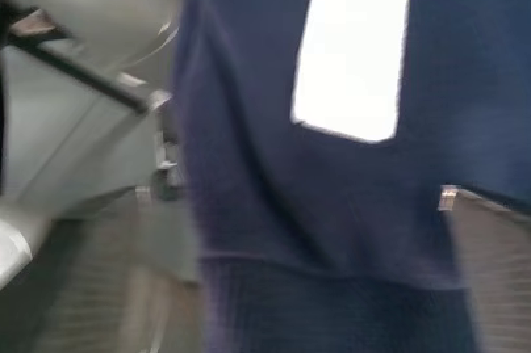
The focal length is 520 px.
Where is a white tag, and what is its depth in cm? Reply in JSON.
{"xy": [356, 24], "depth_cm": 13.0}
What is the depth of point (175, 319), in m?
0.38
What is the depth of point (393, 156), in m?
0.12
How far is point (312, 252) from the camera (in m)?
0.12
